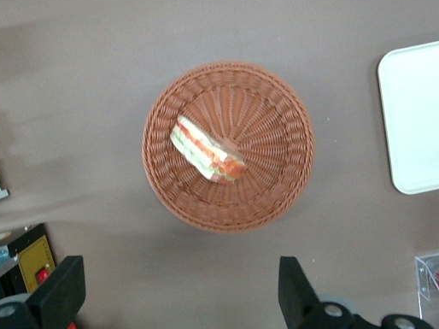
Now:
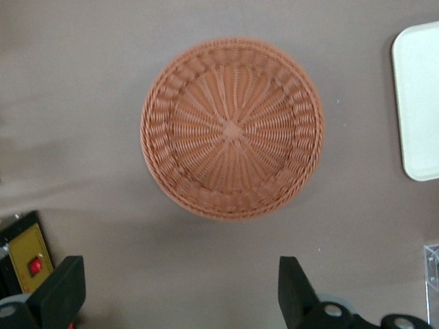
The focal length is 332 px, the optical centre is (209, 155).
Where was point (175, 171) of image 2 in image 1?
[175, 185]
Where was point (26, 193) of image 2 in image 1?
[34, 206]
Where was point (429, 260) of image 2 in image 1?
[420, 270]
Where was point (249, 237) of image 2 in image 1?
[246, 248]
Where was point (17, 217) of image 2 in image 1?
[26, 229]
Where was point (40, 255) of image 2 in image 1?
[47, 265]
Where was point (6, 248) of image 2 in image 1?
[16, 258]
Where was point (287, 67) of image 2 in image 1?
[278, 88]
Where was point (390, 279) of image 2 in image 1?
[383, 289]
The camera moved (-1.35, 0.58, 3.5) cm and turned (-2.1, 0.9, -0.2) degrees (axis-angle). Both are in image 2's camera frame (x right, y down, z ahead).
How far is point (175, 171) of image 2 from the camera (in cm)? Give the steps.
In image 1: (175, 185)
Lens distortion: small
Without the rotation = (175, 185) rotated by (2.1, -0.9, 0.2) degrees = (170, 173)
Parallax in x = 170 − 175 = -5 px, too small to triangulate
Estimated depth ≈ 57.2 cm
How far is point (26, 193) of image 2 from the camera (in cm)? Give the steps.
In image 1: (34, 206)
Lens distortion: small
Without the rotation = (34, 206) rotated by (2.1, -0.9, 0.2) degrees = (28, 193)
Parallax in x = 28 − 26 = 2 px, too small to triangulate
Estimated depth ≈ 60.3 cm
